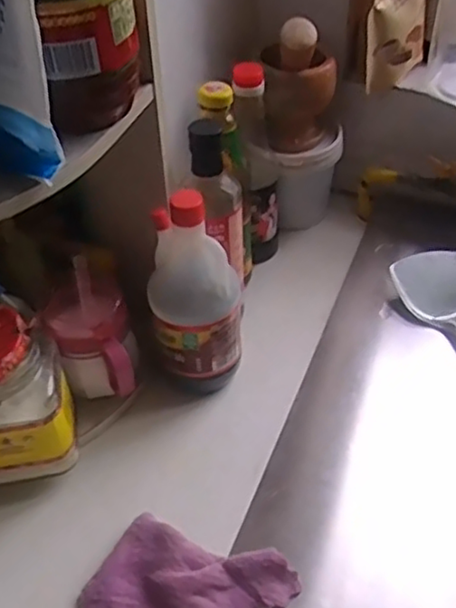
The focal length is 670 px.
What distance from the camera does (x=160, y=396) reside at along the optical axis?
68.7cm

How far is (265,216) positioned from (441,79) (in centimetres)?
27.5

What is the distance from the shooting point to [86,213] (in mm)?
676

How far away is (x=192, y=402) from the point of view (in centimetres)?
69.2

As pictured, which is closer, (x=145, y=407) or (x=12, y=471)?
(x=12, y=471)

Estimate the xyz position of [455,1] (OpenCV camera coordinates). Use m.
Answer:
(0.261, -0.346, 0.772)

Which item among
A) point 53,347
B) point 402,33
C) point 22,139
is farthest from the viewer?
point 402,33

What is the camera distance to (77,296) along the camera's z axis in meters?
0.65

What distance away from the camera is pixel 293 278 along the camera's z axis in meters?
0.80

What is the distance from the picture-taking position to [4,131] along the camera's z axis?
1.480 ft

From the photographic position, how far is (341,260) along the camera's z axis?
83.6 centimetres

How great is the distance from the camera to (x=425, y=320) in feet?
2.47

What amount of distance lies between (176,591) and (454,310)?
0.44 metres

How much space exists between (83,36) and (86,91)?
48 millimetres

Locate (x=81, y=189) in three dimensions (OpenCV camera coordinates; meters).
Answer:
(-0.143, -0.112, 0.672)

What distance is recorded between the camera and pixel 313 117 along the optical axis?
2.609ft

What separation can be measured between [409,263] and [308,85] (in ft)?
0.76

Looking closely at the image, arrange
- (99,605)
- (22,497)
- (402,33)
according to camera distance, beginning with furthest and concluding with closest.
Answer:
(402,33) > (22,497) > (99,605)

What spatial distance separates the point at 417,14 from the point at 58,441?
61.9cm

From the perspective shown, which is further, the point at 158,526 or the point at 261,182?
the point at 261,182

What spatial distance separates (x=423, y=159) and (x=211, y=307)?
0.36m

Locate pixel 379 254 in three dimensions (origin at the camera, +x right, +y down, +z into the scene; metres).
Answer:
(0.191, -0.062, 0.836)

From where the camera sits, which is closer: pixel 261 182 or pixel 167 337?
pixel 167 337
